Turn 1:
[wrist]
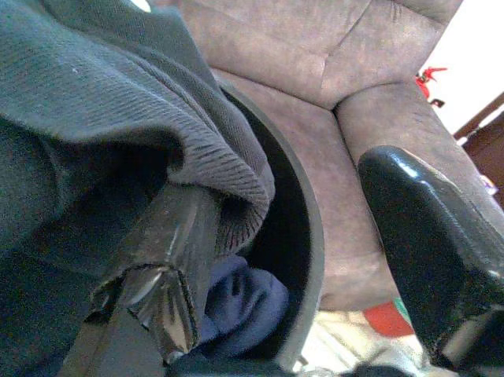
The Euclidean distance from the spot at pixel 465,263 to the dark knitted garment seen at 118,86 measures 0.083 m.
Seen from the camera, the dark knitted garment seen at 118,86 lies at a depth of 0.077 m.
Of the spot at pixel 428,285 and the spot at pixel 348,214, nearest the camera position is the spot at pixel 428,285.
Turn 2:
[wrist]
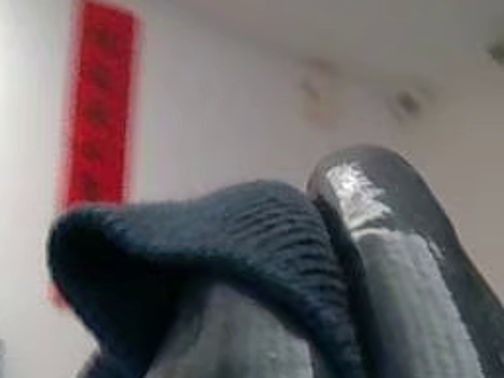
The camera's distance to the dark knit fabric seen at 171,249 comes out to 0.063 m.
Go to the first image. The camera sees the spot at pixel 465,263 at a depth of 0.059 m.
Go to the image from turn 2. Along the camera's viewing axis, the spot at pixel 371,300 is 0.064 m out.
